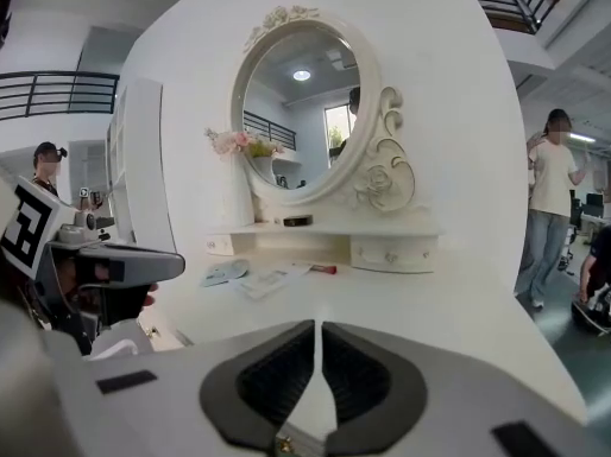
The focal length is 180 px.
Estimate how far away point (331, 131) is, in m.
0.455
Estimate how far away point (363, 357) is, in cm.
6.4
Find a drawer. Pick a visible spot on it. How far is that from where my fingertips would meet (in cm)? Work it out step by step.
Where the fingertips would meet: pixel (311, 321), depth ≈ 10.7 cm
Drawer: pixel (395, 251), depth ≈ 32.5 cm
Ahead = object depth − fingertip depth = 32.5 − 10.7 = 21.8 cm
Right of the fingertips ≈ 14.4 cm
Down from the fingertips ≈ -2.6 cm
Total distance = √(ahead² + right² + down²) = √(21.8² + 14.4² + (-2.6)²) = 26.3 cm
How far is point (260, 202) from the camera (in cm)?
58.2
